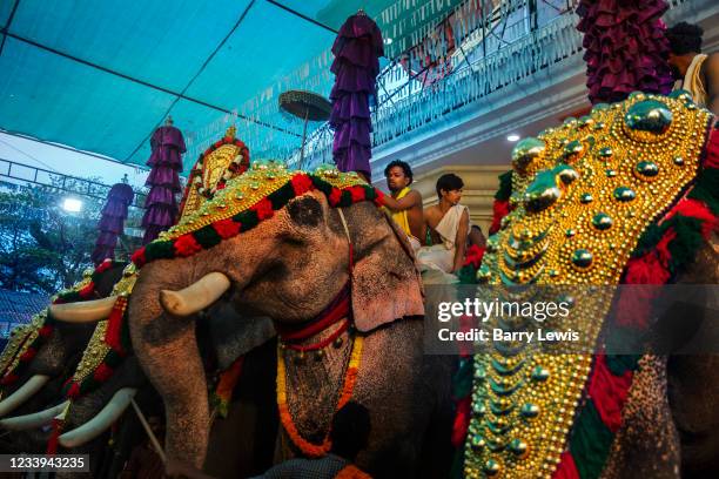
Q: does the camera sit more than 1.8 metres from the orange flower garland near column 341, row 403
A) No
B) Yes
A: B)
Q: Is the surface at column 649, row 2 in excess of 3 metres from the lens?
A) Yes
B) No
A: A)
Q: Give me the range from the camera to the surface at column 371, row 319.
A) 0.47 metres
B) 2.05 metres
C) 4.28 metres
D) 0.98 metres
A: C)
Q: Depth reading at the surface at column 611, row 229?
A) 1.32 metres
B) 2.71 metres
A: B)
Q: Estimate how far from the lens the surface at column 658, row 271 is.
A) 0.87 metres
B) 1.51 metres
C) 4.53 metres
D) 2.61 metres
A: D)
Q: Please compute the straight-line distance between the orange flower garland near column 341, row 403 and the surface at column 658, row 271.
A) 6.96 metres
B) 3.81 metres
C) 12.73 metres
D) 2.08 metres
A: D)
